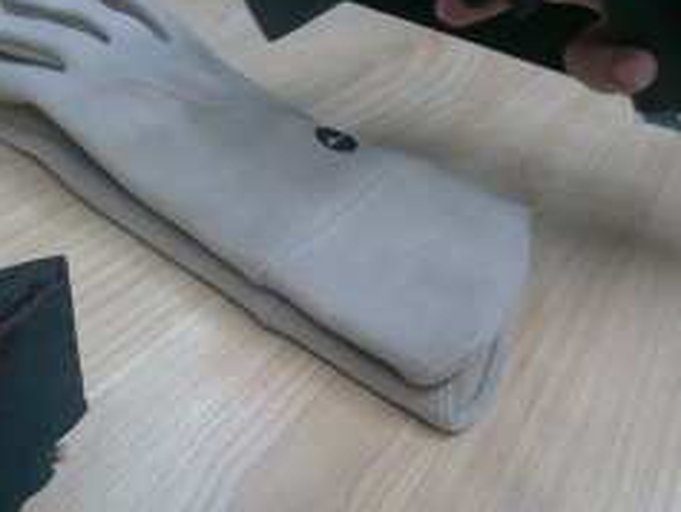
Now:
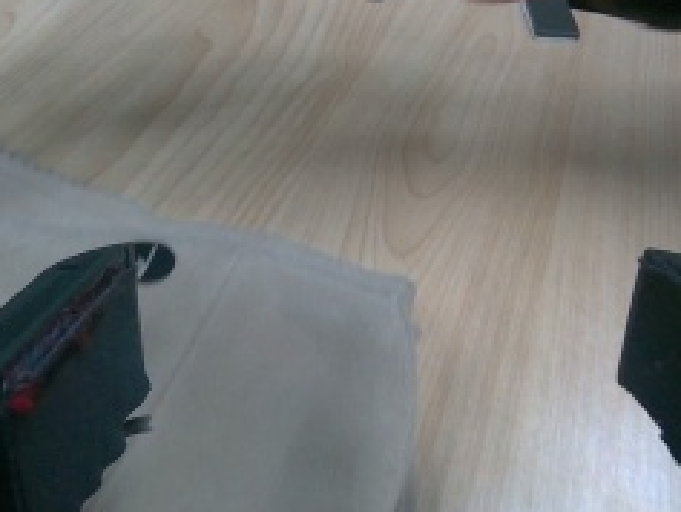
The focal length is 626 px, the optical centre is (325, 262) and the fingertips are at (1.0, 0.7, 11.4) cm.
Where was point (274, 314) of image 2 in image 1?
[424, 197]
